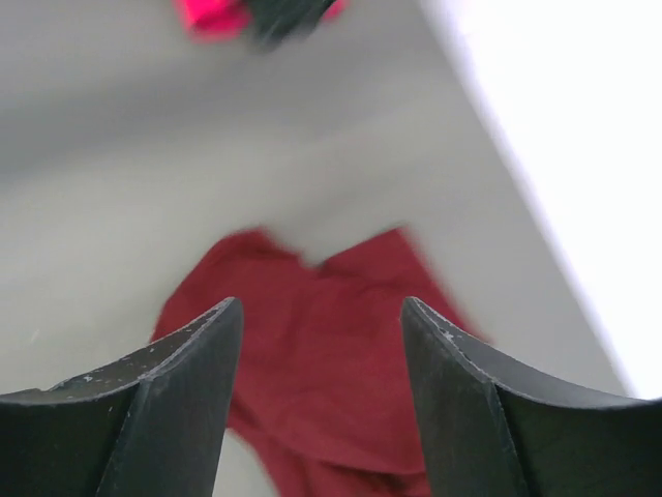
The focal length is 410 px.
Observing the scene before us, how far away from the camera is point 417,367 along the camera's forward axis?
12.4cm

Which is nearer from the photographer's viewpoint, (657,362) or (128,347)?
(128,347)

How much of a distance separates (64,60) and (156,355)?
42.0 centimetres

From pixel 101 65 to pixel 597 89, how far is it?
0.495 metres

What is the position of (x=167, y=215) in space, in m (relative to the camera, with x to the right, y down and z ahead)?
(-0.158, -0.035, 0.388)

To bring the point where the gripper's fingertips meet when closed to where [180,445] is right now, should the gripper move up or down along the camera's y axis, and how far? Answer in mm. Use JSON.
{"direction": "down", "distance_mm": 21}

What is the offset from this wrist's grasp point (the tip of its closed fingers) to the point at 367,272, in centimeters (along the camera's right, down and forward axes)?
(4.3, 0.2, 28.0)

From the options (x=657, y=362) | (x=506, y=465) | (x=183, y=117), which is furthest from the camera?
(x=657, y=362)

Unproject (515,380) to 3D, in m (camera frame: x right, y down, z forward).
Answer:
(0.035, 0.025, 0.077)

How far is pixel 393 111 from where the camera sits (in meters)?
0.476

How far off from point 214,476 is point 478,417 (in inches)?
3.07

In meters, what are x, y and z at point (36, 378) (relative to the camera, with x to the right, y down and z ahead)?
(-0.249, 0.107, 0.339)

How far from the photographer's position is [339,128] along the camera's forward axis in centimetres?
45.3

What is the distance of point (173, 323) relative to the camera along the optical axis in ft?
1.201

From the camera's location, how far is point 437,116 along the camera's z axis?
1.613 feet

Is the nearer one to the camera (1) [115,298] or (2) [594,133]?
(1) [115,298]

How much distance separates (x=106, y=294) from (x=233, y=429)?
0.552 feet

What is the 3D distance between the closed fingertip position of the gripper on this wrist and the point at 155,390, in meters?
0.081

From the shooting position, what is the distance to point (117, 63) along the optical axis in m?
0.398

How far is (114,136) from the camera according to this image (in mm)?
386

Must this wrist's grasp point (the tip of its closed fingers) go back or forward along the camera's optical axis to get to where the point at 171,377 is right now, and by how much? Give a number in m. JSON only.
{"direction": "back", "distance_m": 0.069}

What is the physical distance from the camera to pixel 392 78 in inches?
19.02

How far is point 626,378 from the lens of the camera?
506 millimetres

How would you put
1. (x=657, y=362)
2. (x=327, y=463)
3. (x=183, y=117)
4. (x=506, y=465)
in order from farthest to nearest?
1. (x=657, y=362)
2. (x=183, y=117)
3. (x=327, y=463)
4. (x=506, y=465)

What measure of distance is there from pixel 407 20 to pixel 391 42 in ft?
0.139

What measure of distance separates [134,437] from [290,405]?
33.1cm
